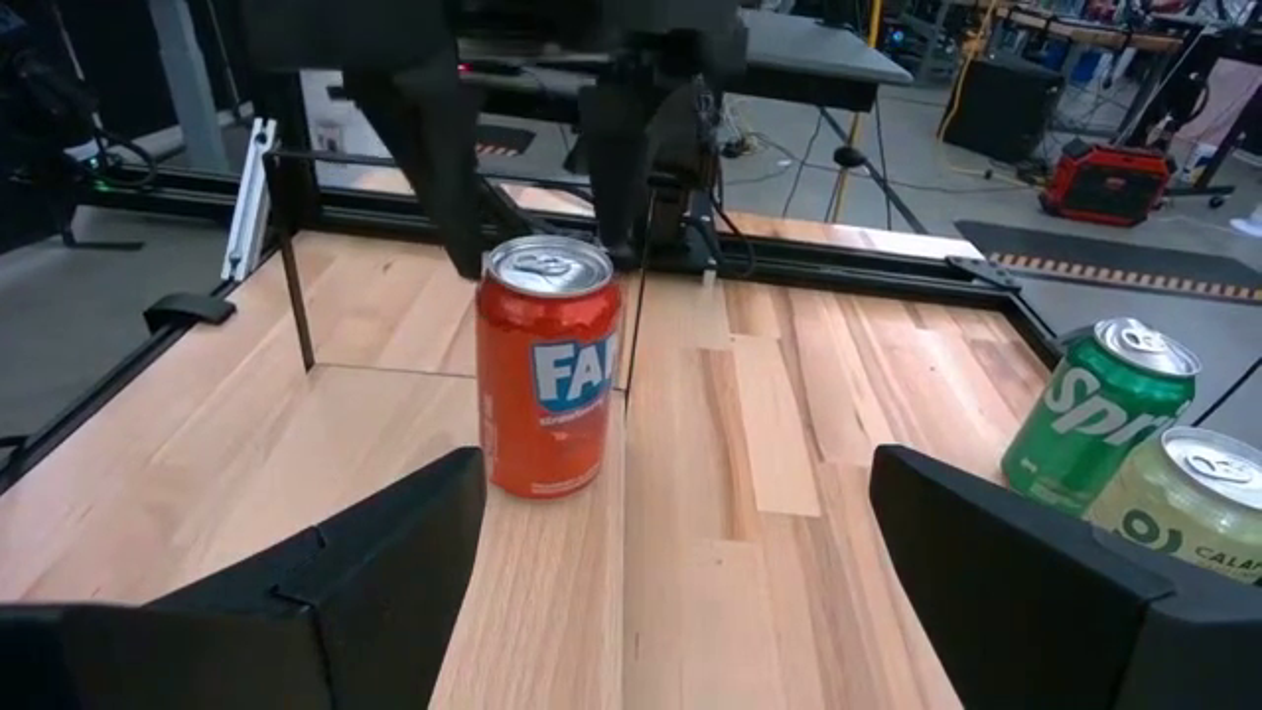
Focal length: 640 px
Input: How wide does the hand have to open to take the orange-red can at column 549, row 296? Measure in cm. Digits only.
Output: 6.3
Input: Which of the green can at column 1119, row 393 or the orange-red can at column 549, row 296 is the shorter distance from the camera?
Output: orange-red can
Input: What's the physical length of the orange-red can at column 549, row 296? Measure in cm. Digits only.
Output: 12.8
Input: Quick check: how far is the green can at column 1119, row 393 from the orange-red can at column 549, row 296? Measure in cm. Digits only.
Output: 33.0
